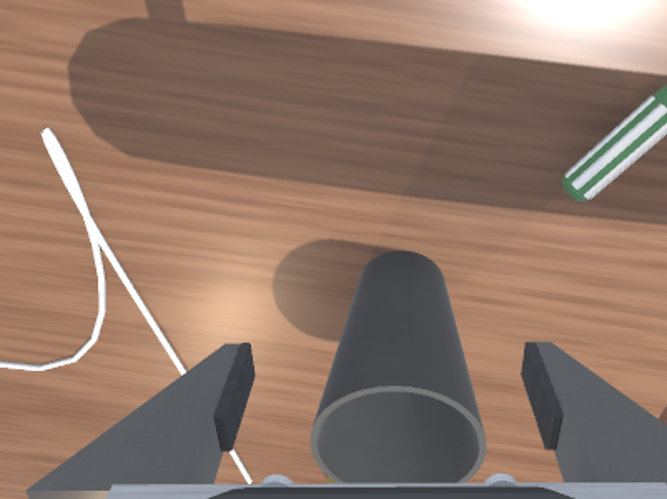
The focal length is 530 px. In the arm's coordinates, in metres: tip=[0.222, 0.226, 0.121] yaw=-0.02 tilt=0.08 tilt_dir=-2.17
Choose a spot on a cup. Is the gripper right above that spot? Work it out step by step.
Cup: pixel (405, 356)
Spot straight below the gripper: (400, 127)
Gap right in the picture ≈ 0.004 m
Gap up in the picture ≈ -0.066 m
Picture right, in the arm's axes = (cos(yaw), sin(yaw)) = (cos(-0.02), sin(-0.02)) = (1.000, -0.020)
Picture up, in the arm's axes = (-sin(yaw), cos(yaw)) = (0.020, 1.000)
Move = gap right × picture right + gap up × picture up = 0.004 × (1.000, -0.020) + (-0.066) × (0.020, 1.000) = (0.003, -0.066) m
New position = tip + move = (0.222, 0.226) + (0.003, -0.066) = (0.225, 0.160) m
Length of the move = √(0.003² + (-0.066)²) = 0.066 m
Lined up (within 0.02 m)? 0.066 ≥ 0.02, so no
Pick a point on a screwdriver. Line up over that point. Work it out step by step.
Screwdriver: pixel (649, 123)
Spot straight below the gripper: (400, 127)
Gap right in the picture ≈ 0.117 m
Gap up in the picture ≈ 0.010 m
Picture right, in the arm's axes = (cos(yaw), sin(yaw)) = (cos(-0.02), sin(-0.02)) = (1.000, -0.020)
Picture up, in the arm's axes = (-sin(yaw), cos(yaw)) = (0.020, 1.000)
Move = gap right × picture right + gap up × picture up = 0.117 × (1.000, -0.020) + 0.010 × (0.020, 1.000) = (0.117, 0.008) m
New position = tip + move = (0.222, 0.226) + (0.117, 0.008) = (0.339, 0.234) m
Length of the move = √(0.117² + 0.008²) = 0.117 m
Lined up already (within 0.02 m)? 0.117 ≥ 0.02, so no
